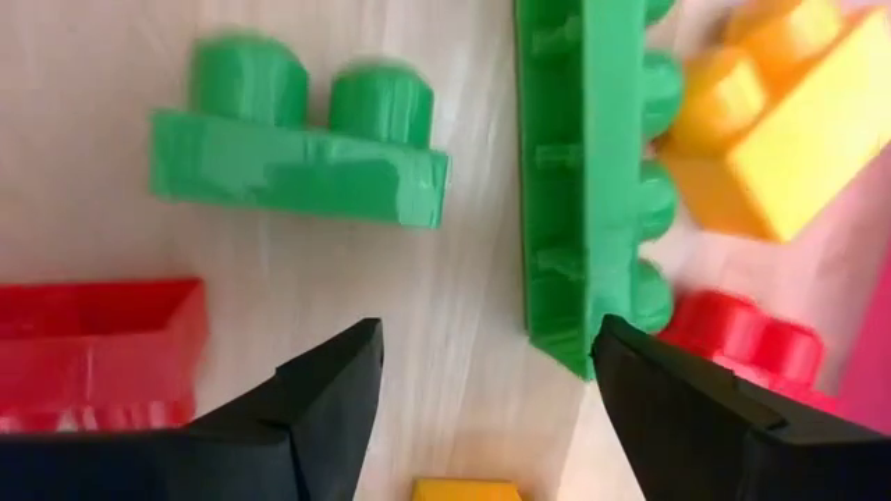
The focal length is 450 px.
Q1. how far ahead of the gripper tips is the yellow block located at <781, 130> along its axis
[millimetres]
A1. The yellow block located at <781, 130> is 40 millimetres ahead.

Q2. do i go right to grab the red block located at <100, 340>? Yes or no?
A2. No

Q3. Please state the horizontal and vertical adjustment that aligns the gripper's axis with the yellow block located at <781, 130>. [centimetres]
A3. To center the yellow block located at <781, 130> on the tool axis, the gripper moves 9 centimetres right and 4 centimetres up.

